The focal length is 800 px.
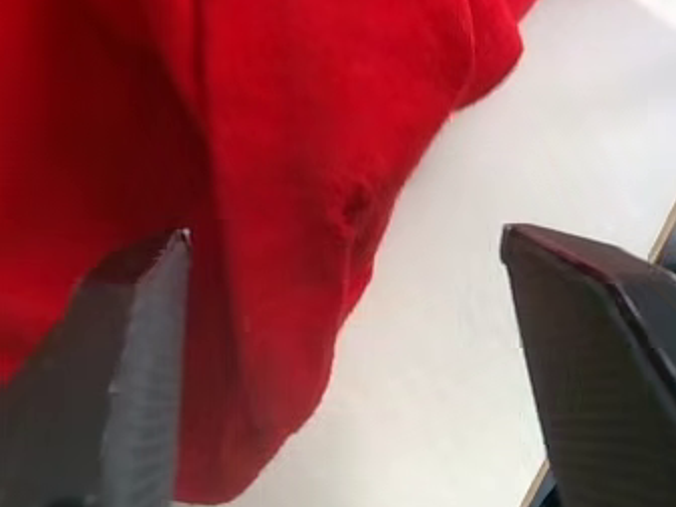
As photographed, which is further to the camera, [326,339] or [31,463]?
[326,339]

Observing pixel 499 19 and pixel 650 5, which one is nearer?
pixel 499 19

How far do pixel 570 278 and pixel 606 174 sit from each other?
0.427ft

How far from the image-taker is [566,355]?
85 mm

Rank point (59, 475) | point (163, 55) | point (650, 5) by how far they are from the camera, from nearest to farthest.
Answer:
point (59, 475) < point (163, 55) < point (650, 5)

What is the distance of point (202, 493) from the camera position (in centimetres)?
10.8

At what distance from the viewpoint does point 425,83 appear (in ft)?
0.323

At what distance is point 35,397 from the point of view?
0.065 m

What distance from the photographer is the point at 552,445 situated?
9.0 cm

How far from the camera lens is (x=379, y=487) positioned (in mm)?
142

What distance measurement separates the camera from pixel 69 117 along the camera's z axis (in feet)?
0.378

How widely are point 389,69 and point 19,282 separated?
0.191ft

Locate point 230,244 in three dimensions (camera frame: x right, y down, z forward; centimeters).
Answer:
(-1.3, -0.1, 9.3)

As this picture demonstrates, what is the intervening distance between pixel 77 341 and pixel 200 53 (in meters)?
0.038

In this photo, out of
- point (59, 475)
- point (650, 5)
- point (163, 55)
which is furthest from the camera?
point (650, 5)

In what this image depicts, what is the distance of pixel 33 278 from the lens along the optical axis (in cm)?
10.8

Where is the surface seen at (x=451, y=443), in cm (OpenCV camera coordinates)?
(2.0, 3.5, 15.2)

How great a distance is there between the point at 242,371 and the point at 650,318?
4.8 centimetres

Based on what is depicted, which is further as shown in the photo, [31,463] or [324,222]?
[324,222]

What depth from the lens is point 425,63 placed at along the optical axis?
98mm

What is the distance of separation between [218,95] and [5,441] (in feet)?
0.149

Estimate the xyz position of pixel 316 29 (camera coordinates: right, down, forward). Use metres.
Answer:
(-0.003, -0.026, 0.092)
